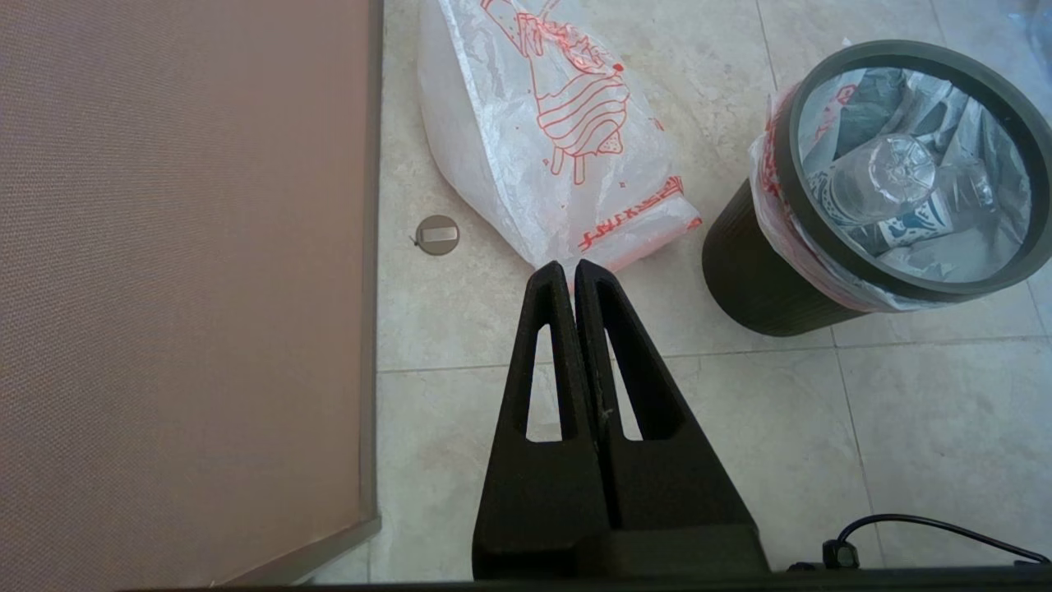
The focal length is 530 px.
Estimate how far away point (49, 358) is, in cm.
23.6
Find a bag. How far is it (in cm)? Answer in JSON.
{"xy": [546, 134], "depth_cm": 67.7}
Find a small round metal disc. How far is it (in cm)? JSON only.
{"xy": [436, 231], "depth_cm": 73.1}
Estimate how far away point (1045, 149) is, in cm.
48.3
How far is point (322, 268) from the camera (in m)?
0.523
